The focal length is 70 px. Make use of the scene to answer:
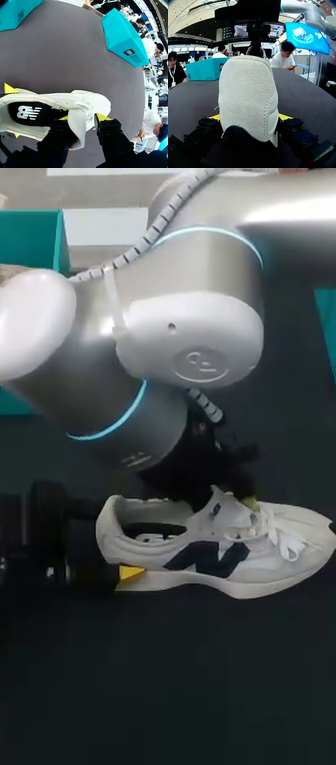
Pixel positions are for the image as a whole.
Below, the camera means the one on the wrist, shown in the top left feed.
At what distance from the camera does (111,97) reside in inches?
11.44

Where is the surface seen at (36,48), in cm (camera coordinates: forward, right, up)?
(16.3, -13.9, 10.4)

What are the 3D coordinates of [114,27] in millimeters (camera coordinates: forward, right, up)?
(264, 148, 287)

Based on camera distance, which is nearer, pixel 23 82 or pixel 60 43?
pixel 23 82

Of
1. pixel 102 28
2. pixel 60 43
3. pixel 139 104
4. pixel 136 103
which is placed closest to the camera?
pixel 60 43

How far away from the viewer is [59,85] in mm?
191

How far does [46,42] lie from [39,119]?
0.21 metres

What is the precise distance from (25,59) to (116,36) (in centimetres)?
35.9

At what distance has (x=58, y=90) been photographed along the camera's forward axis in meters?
0.19

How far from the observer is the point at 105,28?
323 millimetres

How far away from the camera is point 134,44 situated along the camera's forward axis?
0.24 meters

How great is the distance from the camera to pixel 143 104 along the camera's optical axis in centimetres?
55.7

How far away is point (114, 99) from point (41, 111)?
0.29 metres

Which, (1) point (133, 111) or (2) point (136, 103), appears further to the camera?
(2) point (136, 103)

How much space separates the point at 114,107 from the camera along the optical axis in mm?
298

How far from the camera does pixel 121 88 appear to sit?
0.34 m

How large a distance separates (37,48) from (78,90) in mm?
176
